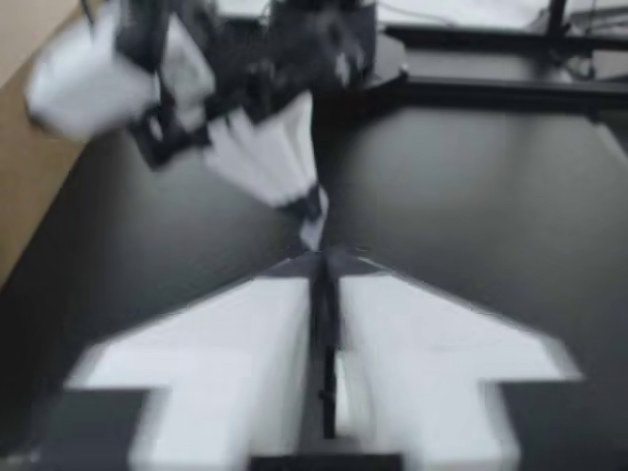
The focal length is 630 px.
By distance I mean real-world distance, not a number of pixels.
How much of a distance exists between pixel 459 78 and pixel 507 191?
0.670 feet

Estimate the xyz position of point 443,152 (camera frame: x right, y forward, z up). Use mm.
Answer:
(109, 623, 79)

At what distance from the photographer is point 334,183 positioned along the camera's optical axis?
0.57 metres

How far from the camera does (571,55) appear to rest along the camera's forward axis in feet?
2.71

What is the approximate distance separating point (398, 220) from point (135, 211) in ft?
0.73

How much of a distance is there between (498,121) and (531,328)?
304 millimetres

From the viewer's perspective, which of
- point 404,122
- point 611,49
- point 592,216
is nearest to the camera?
point 592,216

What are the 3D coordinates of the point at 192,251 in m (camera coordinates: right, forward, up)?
(-0.110, 0.492, -0.015)

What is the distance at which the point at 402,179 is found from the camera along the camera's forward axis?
23.00 inches

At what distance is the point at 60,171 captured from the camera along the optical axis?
0.55 m

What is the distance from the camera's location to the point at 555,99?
0.72 meters

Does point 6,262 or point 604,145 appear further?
point 604,145

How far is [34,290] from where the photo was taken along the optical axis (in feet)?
1.48

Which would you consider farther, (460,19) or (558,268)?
(460,19)

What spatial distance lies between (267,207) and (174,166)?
0.11 meters

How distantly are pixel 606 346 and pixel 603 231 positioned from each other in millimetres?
137

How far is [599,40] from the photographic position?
0.83 meters

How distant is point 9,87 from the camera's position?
44.3 cm

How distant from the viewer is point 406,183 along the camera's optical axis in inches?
22.78

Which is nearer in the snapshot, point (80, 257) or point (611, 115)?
point (80, 257)

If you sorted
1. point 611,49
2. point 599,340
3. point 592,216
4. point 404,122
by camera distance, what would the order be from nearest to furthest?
point 599,340 → point 592,216 → point 404,122 → point 611,49

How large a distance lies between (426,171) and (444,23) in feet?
1.21

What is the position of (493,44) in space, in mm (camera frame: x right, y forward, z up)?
(214, 839, 252)
